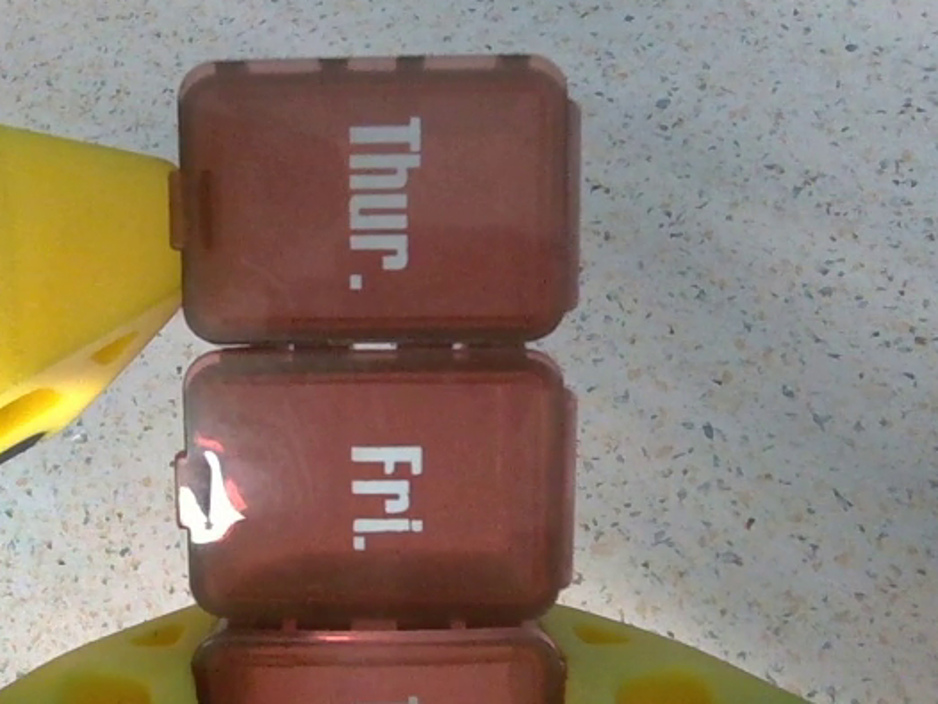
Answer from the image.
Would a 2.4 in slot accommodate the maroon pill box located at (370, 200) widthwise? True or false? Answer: True.
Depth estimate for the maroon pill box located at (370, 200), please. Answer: 3 in.
